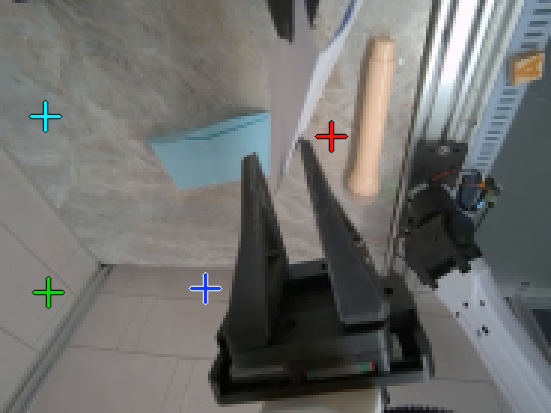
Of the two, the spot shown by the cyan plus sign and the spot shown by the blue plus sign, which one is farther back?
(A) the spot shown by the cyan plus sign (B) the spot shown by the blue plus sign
(B) the spot shown by the blue plus sign

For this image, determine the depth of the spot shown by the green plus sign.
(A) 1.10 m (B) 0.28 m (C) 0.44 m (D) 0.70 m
(D) 0.70 m

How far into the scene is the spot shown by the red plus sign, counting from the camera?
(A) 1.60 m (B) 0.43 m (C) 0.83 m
(B) 0.43 m

